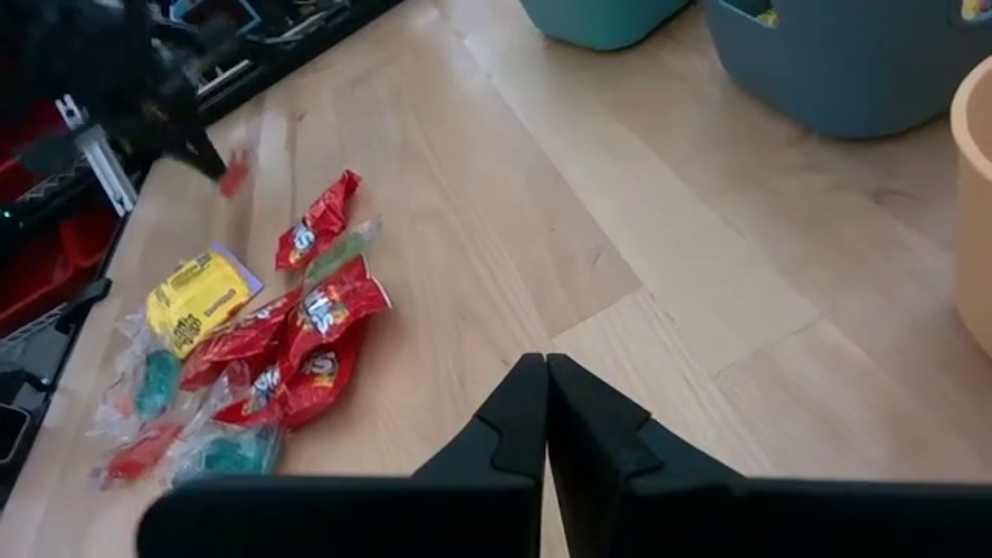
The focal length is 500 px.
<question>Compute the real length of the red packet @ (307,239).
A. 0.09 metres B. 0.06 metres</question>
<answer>A.</answer>
